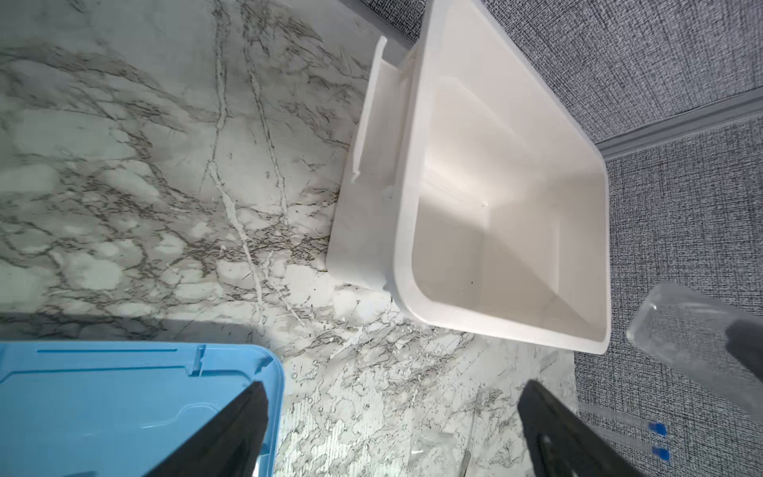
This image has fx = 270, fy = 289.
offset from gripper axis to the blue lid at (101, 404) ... 0.203 metres to the left and 0.089 metres down
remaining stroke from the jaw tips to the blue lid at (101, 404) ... 0.061 metres
